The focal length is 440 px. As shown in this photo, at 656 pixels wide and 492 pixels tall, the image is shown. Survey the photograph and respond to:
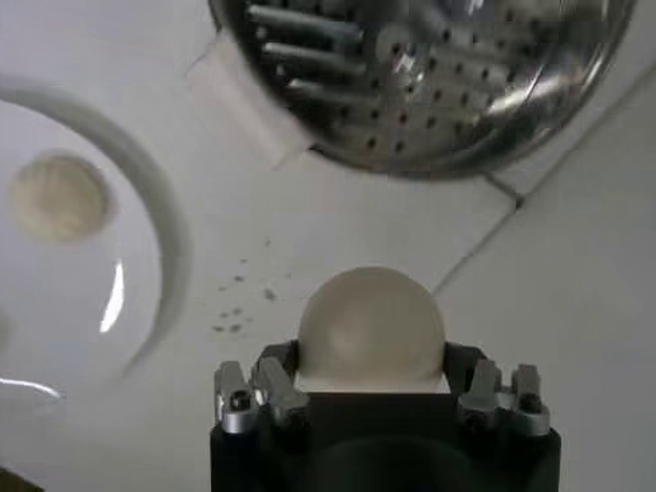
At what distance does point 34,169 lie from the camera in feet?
1.463

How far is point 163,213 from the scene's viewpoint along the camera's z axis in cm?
48.7

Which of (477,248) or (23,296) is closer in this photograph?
(23,296)

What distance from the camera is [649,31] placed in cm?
53.7

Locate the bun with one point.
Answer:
(370, 324)

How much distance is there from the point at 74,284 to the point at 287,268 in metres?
0.231

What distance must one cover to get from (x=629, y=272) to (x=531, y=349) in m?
0.188

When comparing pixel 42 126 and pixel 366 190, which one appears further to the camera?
pixel 366 190

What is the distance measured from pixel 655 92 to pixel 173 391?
28.92 inches

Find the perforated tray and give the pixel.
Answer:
(438, 82)

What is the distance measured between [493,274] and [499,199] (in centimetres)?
10.0

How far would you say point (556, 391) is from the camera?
2.152 ft

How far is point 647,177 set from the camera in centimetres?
58.8

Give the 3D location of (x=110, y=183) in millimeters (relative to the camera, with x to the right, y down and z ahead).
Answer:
(-223, -64, 459)

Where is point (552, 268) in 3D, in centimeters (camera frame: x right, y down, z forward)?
(31.4, 3.1, 59.5)

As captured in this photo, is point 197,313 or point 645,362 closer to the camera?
point 197,313

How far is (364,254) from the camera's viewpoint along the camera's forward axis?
0.542m

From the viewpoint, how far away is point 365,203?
52.5cm

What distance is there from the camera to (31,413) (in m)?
0.518
